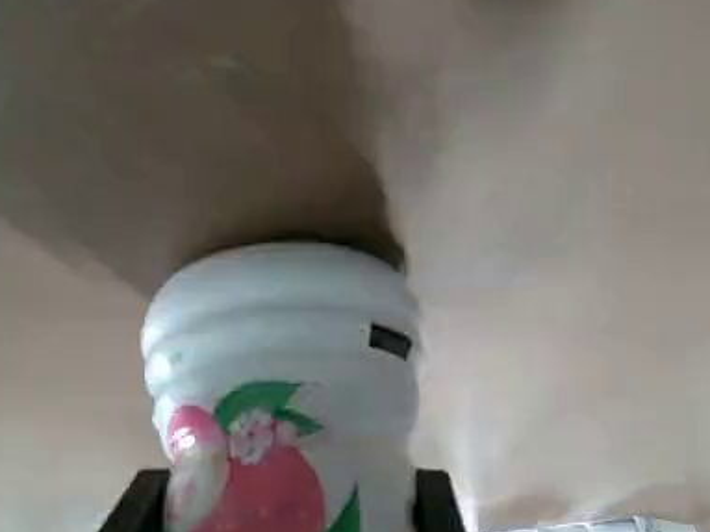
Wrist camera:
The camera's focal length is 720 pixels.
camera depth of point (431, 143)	12.2cm.
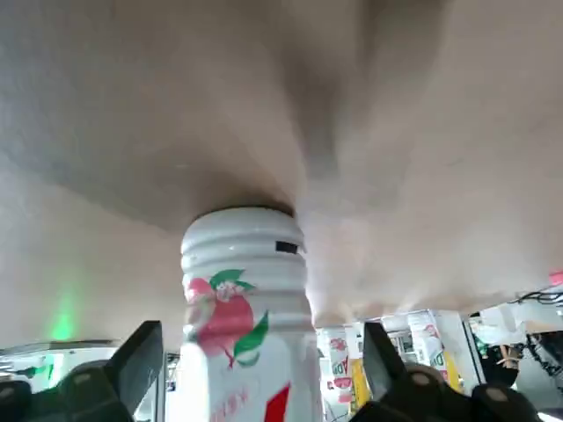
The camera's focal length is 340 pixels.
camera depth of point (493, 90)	10.5cm.
